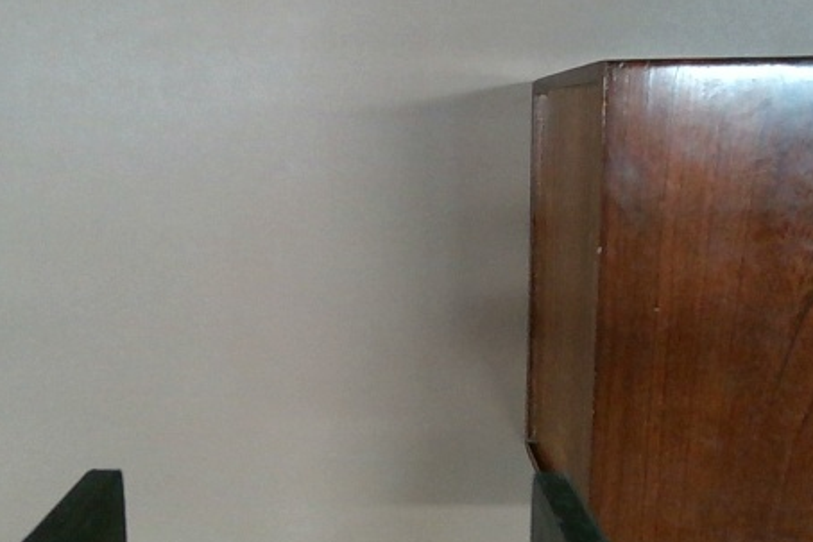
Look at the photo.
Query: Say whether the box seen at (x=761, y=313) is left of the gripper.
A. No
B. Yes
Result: A
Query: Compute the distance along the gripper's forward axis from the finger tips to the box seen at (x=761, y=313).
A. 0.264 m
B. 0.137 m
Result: A
